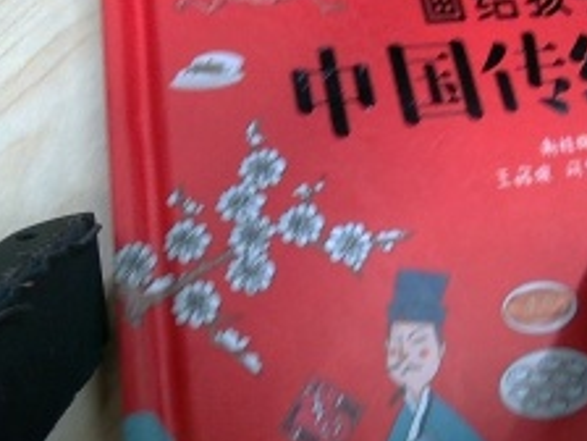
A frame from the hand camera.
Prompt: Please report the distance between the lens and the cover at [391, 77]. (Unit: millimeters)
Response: 95

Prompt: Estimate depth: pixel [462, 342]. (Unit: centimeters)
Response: 8.4

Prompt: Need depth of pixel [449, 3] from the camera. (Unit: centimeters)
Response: 9.9

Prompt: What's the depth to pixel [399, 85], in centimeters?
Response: 9.5

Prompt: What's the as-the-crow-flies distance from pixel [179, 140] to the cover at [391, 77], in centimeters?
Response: 3.7

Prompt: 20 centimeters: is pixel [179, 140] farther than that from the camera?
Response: no

